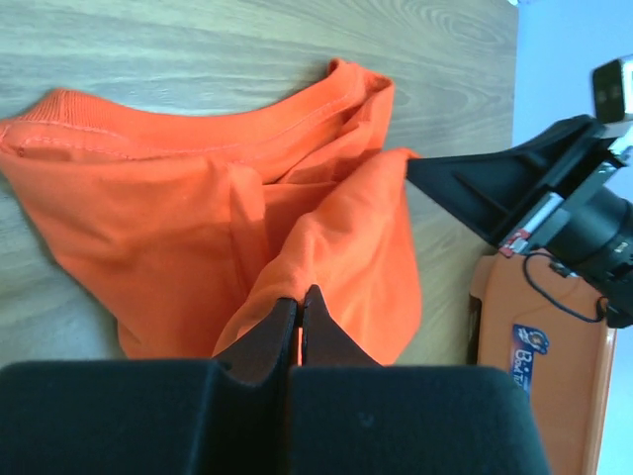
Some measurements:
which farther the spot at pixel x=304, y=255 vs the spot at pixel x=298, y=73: The spot at pixel x=298, y=73
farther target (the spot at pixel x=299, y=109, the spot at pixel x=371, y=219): The spot at pixel x=299, y=109
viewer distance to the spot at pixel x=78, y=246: 156 mm
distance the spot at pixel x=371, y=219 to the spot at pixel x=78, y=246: 130 mm
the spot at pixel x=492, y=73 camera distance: 518 mm
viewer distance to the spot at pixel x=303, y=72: 248 mm
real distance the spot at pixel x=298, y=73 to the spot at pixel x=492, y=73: 388 mm
